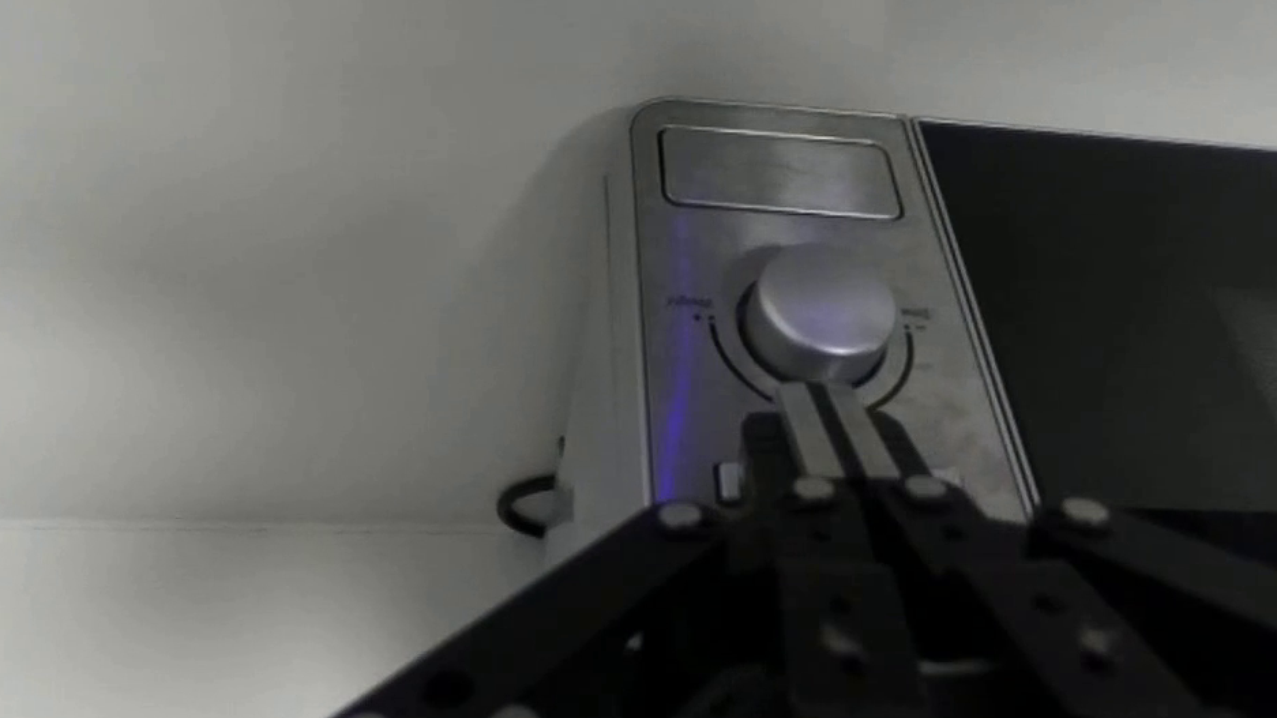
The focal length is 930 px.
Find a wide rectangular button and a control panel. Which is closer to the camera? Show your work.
Wide rectangular button: pixel (782, 173), depth ~ 23.1 cm
Control panel: pixel (678, 416), depth ~ 18.5 cm
Compare the depths: 18.5 < 23.1
Closer to the camera: control panel
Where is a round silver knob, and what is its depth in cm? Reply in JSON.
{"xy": [818, 314], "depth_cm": 19.1}
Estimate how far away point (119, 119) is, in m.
0.253
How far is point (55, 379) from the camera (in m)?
0.352
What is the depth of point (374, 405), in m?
0.375
